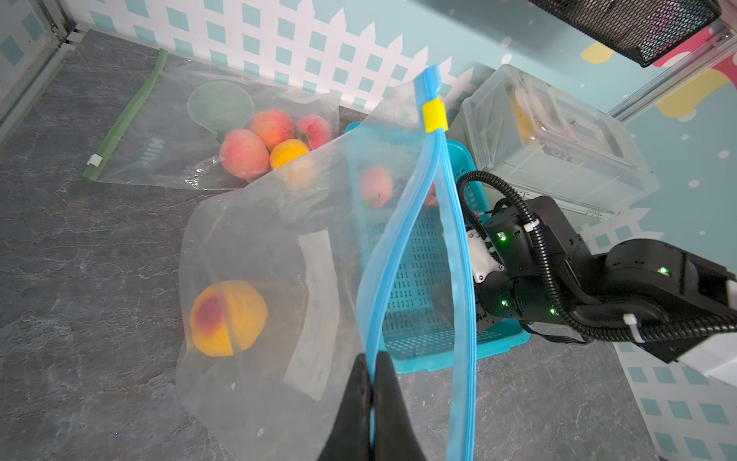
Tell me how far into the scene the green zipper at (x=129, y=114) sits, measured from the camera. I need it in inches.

approx. 15.4 inches

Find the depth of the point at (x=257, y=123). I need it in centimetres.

approx. 42.2 centimetres

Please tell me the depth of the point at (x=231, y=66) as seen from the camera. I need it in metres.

approx. 0.529 metres

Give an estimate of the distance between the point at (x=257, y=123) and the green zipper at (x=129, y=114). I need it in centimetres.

approx. 18.5 centimetres

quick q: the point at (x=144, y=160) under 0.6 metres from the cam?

yep

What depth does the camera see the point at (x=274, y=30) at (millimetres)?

approx. 483 millimetres

